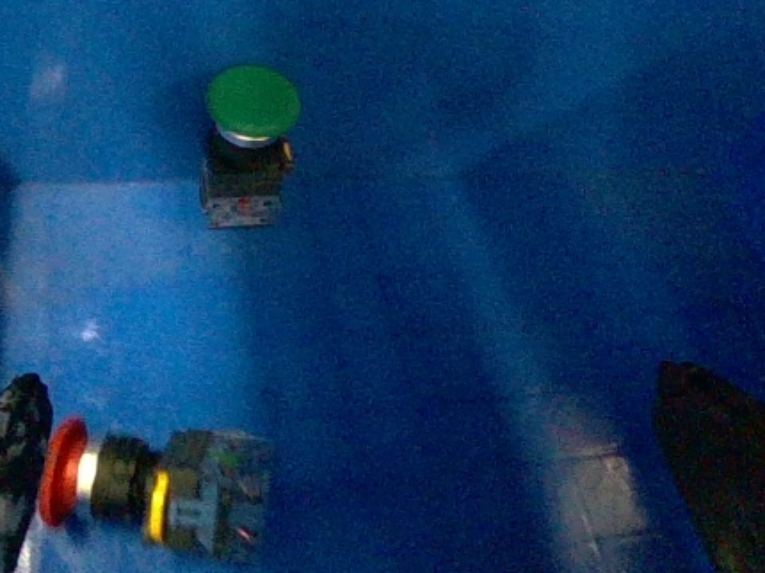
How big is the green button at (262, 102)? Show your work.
Actual size ≈ 3.6 cm
Edge pixels: (207, 102), (297, 102)
Apparent size = 297 - 207 = 90 px
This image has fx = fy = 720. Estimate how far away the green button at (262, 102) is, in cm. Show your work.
Depth = focal length · actual size / apparent size = 720 · 3.6 / 90 = 28.8 cm
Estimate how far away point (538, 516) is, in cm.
28.9
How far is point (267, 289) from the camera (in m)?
0.324
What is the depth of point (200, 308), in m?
0.313
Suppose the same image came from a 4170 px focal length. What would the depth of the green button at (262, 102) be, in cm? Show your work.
Depth = focal length · actual size / apparent size = 4170 · 3.6 / 90 = 166.8 cm
